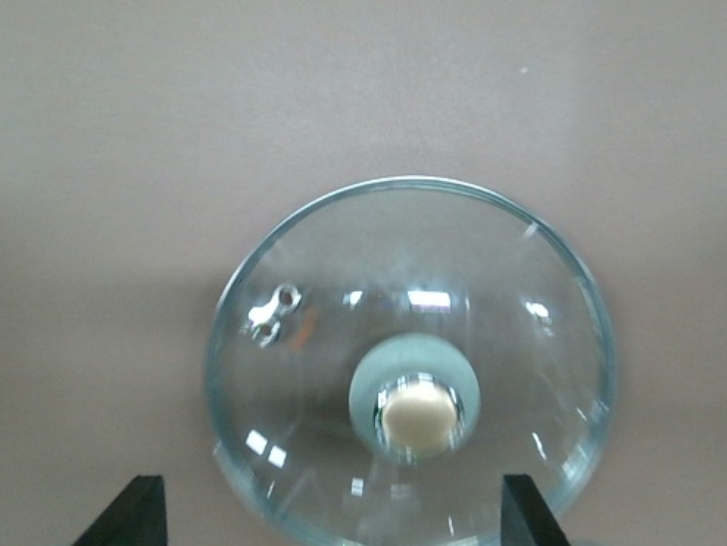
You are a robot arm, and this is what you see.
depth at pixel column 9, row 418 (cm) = 34
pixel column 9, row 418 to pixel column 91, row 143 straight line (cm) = 17
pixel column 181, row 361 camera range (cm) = 33
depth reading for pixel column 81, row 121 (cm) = 32
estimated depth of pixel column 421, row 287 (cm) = 33
